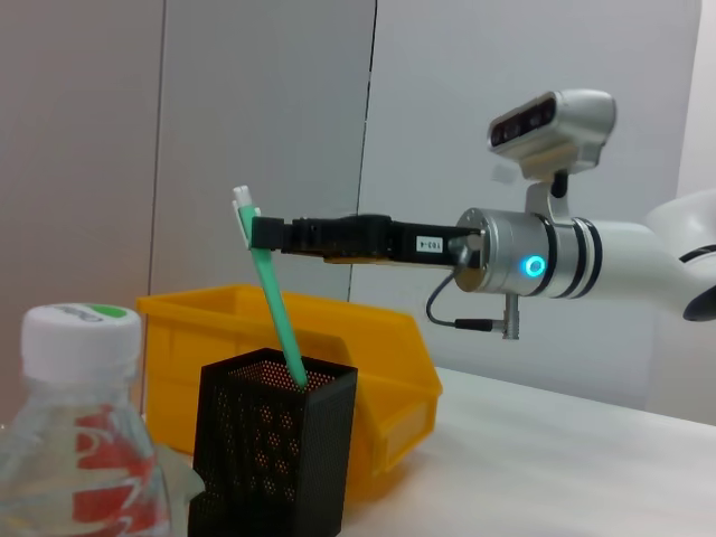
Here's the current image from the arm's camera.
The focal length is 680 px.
Between the spot at pixel (667, 360) and the spot at pixel (559, 255), the more distant from the lens is the spot at pixel (667, 360).
From the viewpoint of this photo, the spot at pixel (81, 451) is 19 centimetres away.
Given the spot at pixel (241, 125) and the spot at pixel (432, 192), the farther one from the lens is the spot at pixel (432, 192).
Checking the spot at pixel (288, 128) against the spot at pixel (195, 125), the one with less depth is the spot at pixel (195, 125).
